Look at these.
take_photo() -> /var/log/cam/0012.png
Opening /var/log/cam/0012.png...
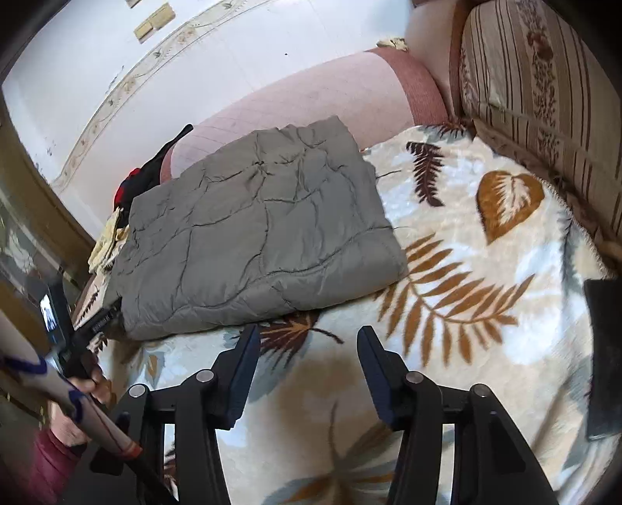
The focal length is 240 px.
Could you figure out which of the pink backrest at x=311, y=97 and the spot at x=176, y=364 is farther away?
the pink backrest at x=311, y=97
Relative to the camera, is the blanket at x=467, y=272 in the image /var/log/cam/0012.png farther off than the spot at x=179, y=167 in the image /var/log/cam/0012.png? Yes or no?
no
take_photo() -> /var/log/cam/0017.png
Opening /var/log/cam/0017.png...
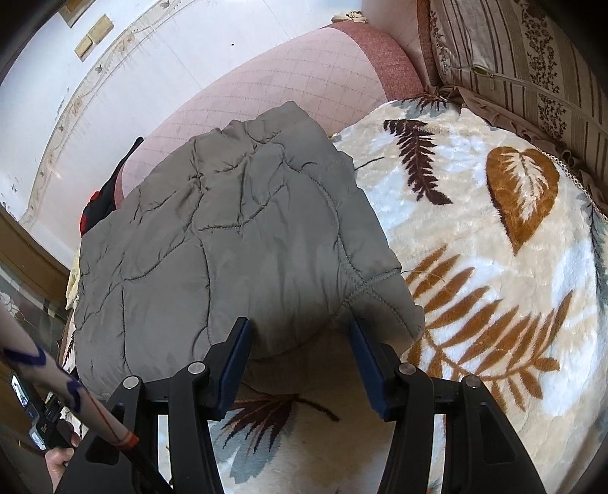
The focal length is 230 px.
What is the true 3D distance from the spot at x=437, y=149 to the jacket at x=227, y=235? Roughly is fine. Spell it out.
ten inches
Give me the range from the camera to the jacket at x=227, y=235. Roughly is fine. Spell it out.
six inches
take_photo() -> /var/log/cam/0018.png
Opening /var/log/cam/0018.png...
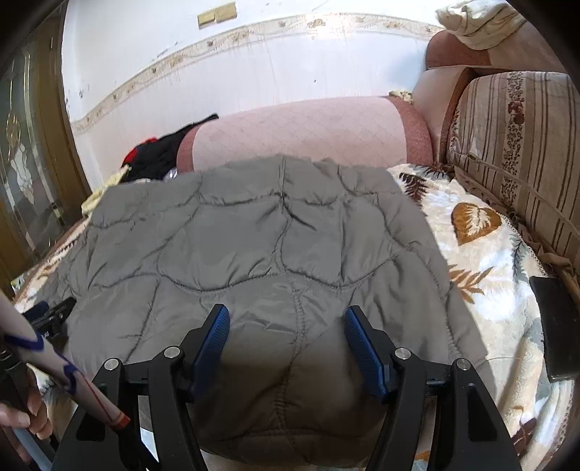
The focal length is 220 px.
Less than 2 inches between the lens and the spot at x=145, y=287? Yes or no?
no
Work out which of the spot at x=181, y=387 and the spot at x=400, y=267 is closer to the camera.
the spot at x=181, y=387
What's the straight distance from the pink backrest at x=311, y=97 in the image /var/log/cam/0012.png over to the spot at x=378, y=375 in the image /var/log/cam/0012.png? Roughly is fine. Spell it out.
twenty-one inches
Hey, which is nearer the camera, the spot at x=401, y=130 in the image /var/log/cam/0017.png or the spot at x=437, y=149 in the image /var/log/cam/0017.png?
the spot at x=437, y=149 in the image /var/log/cam/0017.png
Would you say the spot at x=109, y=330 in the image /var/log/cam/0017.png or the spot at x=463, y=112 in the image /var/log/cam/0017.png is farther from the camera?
the spot at x=463, y=112 in the image /var/log/cam/0017.png
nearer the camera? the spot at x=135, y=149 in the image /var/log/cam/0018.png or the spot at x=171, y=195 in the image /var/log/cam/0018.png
the spot at x=171, y=195 in the image /var/log/cam/0018.png
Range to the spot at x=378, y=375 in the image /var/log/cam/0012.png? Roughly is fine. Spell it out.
three inches
